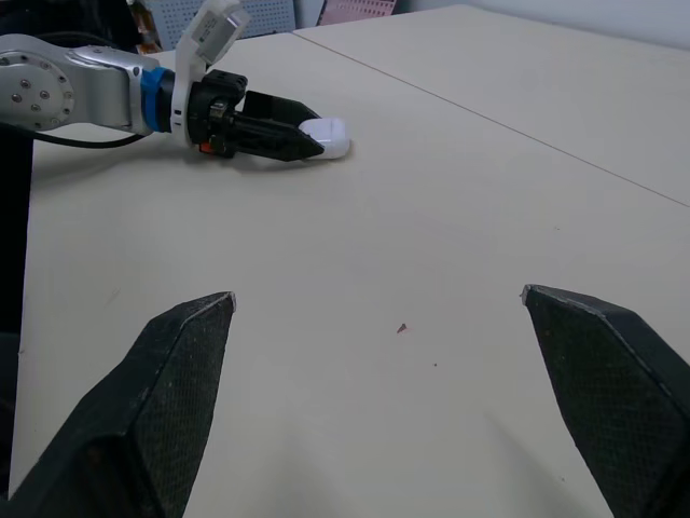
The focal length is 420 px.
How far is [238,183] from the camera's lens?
0.334m

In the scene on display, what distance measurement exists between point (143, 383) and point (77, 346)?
0.190m

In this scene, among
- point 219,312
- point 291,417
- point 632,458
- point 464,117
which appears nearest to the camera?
point 632,458

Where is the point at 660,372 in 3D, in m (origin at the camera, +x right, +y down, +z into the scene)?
(0.047, 0.016, 0.061)

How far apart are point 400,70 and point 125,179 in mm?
375

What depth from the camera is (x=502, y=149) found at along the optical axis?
36.3cm

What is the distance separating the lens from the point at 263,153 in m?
0.335

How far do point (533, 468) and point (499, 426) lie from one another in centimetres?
2.2

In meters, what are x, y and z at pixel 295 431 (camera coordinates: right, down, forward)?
(-0.020, 0.068, 0.169)

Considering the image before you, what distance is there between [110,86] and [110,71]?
11 mm

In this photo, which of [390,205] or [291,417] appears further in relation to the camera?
[390,205]

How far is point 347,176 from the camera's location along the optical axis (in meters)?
0.339

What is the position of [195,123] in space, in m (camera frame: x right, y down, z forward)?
(-0.115, -0.108, 0.322)

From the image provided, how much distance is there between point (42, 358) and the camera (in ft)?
0.692

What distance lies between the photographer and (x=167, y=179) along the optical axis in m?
0.342

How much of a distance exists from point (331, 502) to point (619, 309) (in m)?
0.116

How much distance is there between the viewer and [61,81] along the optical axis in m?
0.302

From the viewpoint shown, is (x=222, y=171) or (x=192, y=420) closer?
(x=192, y=420)

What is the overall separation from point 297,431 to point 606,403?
0.409ft

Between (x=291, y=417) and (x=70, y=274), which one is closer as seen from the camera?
(x=291, y=417)

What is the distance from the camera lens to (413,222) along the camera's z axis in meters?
0.285

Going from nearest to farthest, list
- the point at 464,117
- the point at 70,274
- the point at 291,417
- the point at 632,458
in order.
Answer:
the point at 632,458 < the point at 291,417 < the point at 70,274 < the point at 464,117

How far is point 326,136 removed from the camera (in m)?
0.345
